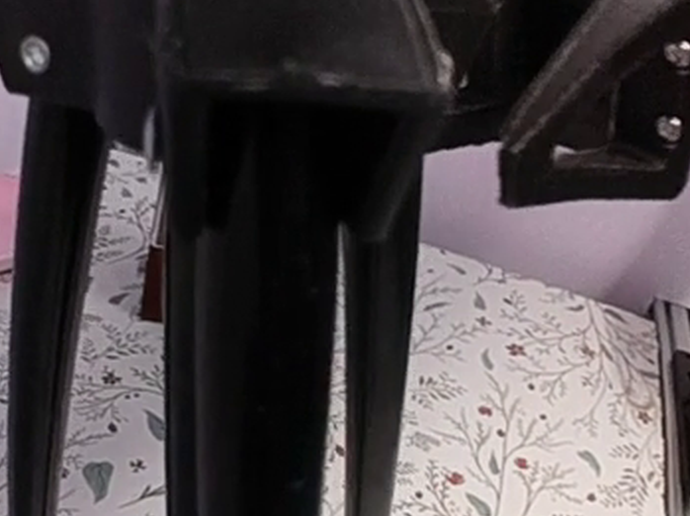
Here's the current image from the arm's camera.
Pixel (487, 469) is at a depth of forty-five centimetres.
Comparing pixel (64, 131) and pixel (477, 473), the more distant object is pixel (477, 473).
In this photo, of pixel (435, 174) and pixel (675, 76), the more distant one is pixel (435, 174).
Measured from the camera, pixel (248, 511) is seven centimetres away.
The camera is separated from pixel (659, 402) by fifty-five centimetres.
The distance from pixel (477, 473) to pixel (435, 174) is thirty-eight centimetres.
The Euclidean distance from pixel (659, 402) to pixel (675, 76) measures forty-seven centimetres.
